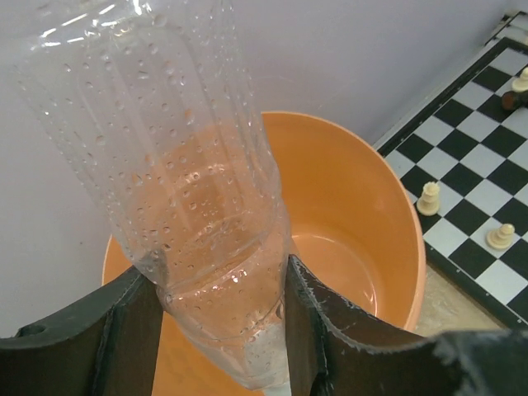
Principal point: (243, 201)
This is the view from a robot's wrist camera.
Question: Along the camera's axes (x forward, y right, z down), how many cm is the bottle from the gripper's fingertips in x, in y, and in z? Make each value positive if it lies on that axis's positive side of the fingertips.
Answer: (-6.4, -1.9, -5.4)

